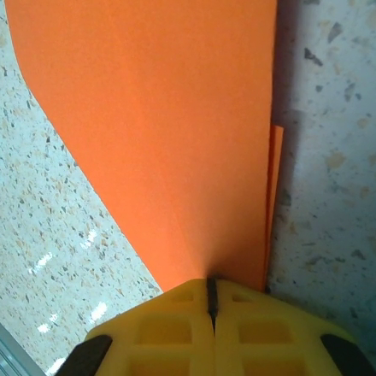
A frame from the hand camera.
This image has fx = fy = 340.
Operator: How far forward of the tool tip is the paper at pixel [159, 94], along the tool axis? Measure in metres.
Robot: 0.011
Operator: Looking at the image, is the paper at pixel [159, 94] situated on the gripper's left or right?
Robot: left
